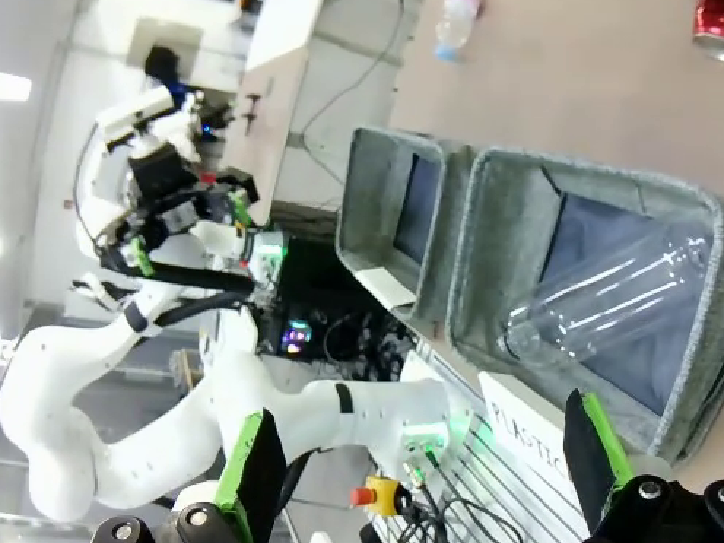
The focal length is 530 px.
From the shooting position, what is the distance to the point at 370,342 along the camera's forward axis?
2.279 metres

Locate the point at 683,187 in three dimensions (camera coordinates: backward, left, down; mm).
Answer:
(-289, -200, -55)

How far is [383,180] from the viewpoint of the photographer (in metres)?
0.789

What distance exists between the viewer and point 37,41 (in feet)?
11.184

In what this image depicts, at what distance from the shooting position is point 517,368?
502 millimetres

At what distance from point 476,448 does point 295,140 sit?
122.3 cm

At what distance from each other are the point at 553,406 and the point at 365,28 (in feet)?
5.300

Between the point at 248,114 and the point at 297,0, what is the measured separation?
1.602ft

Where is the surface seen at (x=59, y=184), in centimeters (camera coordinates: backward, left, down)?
(-442.0, 285.0, -83.8)

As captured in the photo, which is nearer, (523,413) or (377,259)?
(523,413)

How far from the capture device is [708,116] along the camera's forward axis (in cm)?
37.1

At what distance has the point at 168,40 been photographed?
441.3cm

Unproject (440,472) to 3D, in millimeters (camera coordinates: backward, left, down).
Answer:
(-830, -127, 331)

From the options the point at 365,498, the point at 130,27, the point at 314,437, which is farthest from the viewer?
the point at 130,27

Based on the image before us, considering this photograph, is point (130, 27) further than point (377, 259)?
Yes

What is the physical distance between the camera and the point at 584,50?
52.0 centimetres

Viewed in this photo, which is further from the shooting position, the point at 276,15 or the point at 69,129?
the point at 69,129

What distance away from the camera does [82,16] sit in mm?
4089

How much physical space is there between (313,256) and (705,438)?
1.548 m

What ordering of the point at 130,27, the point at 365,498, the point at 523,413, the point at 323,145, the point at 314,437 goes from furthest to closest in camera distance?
the point at 130,27 → the point at 323,145 → the point at 365,498 → the point at 314,437 → the point at 523,413

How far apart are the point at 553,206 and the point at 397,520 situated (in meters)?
0.700

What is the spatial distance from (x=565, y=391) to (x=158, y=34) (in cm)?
500.4

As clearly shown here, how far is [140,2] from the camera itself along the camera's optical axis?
13.881 feet
